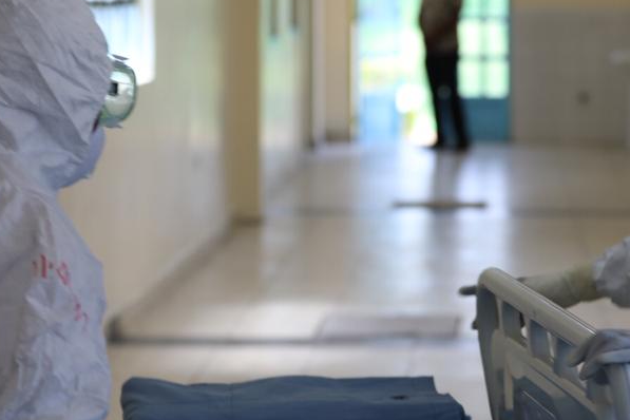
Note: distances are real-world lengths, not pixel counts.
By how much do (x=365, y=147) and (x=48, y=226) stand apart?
11.7 m

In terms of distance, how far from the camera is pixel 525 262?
789cm

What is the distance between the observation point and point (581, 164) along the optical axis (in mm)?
12353

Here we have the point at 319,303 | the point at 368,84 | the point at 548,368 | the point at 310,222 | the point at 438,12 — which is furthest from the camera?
the point at 368,84

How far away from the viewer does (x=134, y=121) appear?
6.86 metres

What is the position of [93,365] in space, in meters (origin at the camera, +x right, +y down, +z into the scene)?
(-0.25, 0.18, 1.93)

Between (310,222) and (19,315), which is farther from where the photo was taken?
(310,222)

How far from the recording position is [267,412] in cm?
275

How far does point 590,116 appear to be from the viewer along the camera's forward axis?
14.2 metres

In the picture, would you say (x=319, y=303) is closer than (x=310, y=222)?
Yes

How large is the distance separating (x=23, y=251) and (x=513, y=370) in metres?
0.97

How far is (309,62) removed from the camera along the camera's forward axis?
1317 centimetres

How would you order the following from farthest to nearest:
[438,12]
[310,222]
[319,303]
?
1. [438,12]
2. [310,222]
3. [319,303]

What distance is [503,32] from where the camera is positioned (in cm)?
1434

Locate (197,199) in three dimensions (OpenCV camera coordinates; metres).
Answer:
(-0.58, -0.05, 8.38)

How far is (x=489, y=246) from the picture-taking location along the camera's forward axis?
8.45 m

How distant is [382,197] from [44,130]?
8.36 metres

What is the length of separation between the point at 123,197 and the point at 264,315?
756 mm

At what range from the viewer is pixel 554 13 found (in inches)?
557

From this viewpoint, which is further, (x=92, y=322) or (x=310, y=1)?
(x=310, y=1)

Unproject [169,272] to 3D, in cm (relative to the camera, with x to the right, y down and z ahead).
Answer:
(-66, 29, 763)

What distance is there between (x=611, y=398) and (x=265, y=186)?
8.13 m

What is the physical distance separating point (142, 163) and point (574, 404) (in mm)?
4915
